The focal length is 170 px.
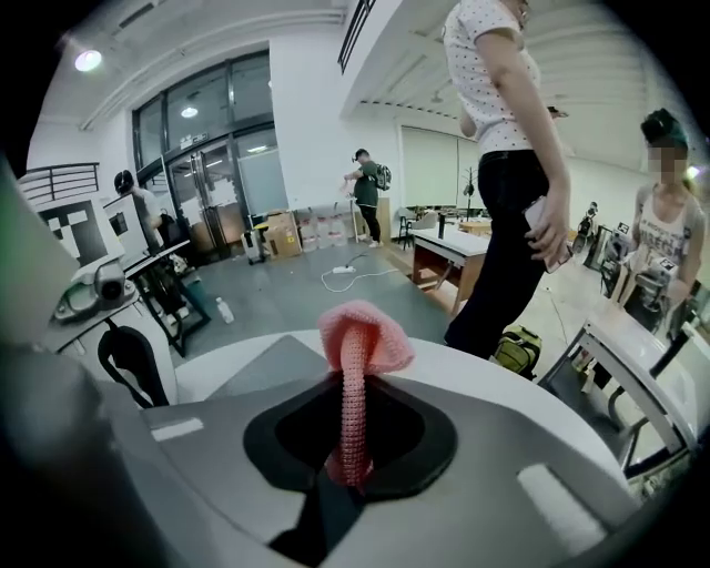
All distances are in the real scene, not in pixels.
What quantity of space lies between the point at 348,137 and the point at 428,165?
1.887 metres

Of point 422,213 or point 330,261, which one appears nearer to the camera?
point 330,261

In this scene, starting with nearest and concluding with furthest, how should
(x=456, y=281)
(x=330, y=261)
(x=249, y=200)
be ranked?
(x=456, y=281) < (x=330, y=261) < (x=249, y=200)

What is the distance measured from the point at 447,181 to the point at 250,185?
4471 millimetres

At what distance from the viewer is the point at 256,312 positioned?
1502mm

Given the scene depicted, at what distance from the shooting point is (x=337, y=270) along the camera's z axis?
2048 millimetres

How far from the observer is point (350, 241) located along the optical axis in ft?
10.223

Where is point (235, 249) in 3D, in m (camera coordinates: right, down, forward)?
(-2.622, -0.926, 3.237)

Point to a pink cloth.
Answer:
(361, 333)

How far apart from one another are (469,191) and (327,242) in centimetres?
356.6

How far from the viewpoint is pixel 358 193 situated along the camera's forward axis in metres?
2.625

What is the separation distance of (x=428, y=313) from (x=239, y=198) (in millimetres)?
3932

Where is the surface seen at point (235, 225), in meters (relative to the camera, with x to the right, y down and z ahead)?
(-2.518, -1.389, 3.029)

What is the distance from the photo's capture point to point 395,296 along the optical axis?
146.3cm

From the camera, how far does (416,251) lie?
144.3 centimetres

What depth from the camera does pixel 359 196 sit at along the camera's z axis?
8.664 ft

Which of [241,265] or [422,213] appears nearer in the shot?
[241,265]

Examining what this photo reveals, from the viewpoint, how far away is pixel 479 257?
3.062ft
